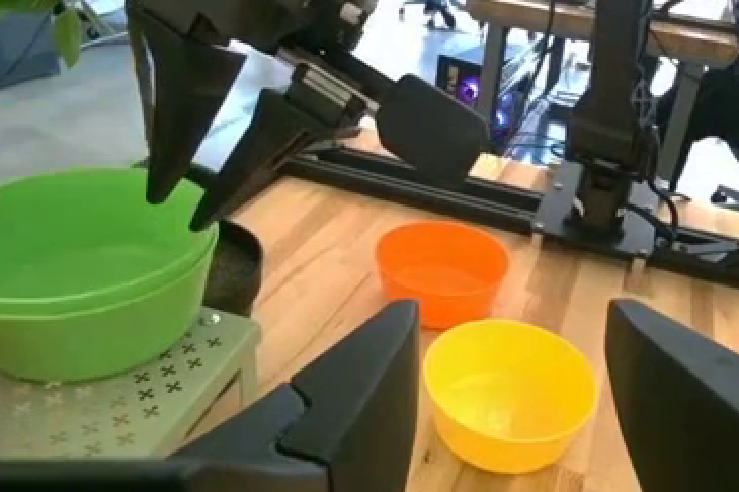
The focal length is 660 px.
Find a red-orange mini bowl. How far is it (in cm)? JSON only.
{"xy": [442, 260], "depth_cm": 62.3}
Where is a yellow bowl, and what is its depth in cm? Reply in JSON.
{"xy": [509, 377], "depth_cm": 49.9}
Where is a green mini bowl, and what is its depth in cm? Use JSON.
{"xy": [81, 345], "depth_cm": 25.9}
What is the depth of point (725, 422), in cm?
6.9
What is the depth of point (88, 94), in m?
3.32
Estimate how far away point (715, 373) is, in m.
0.08
